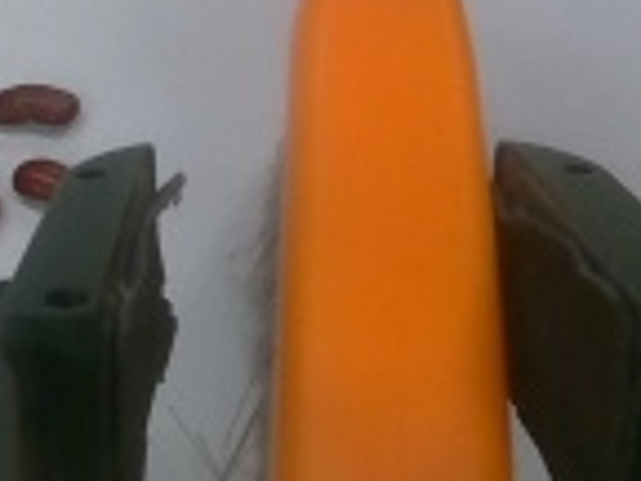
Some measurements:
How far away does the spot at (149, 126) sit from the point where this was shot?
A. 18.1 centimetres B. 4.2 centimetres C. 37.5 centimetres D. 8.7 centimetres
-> A.
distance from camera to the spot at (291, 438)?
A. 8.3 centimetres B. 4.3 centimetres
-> A.
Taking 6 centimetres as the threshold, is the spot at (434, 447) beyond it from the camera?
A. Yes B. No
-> A.
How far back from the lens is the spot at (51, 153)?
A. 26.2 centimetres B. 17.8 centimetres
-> B.
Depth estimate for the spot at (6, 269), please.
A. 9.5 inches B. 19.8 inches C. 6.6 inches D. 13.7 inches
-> C.
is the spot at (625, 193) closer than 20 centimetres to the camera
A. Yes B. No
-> A.
